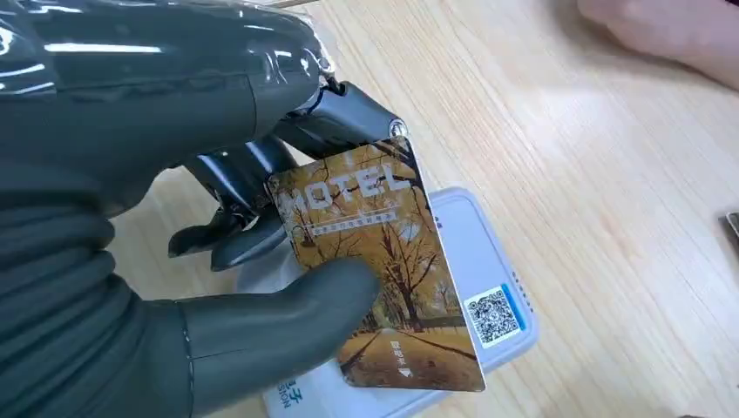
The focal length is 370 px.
Q1. Between pixel (197, 211) and pixel (680, 37), what's closest to the camera?
A1. pixel (197, 211)

Q2. the depth at pixel (337, 50), in centimetres? Number only.
A2. 20.7

Q3. Is distance camera to pixel (166, 199) smaller than 35 cm?
A3. yes

